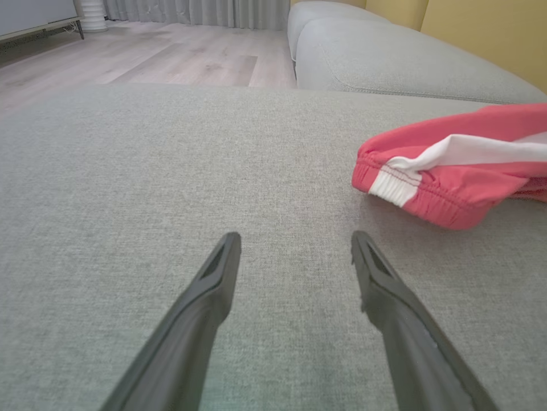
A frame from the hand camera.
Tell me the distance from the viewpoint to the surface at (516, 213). 7.1 in
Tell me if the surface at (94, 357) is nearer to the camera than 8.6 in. Yes
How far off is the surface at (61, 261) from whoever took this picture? 6.0 in
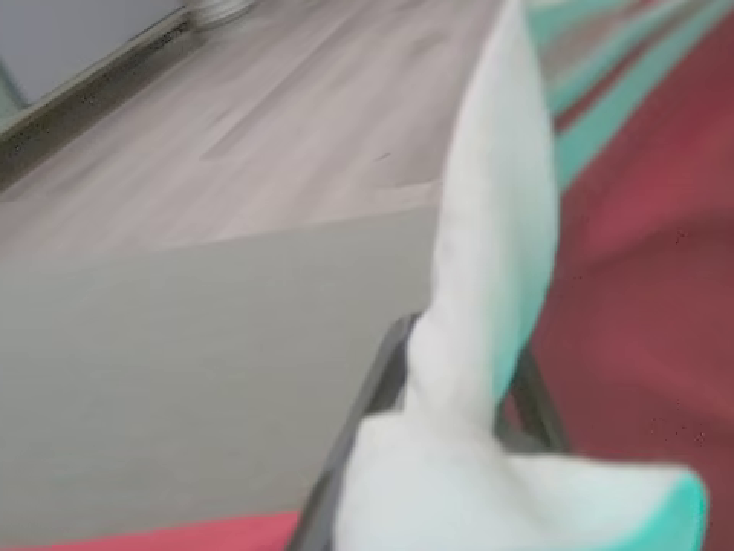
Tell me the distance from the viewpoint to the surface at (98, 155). 88.1 in
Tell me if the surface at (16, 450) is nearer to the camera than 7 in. No
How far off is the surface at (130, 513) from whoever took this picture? 10.3 in
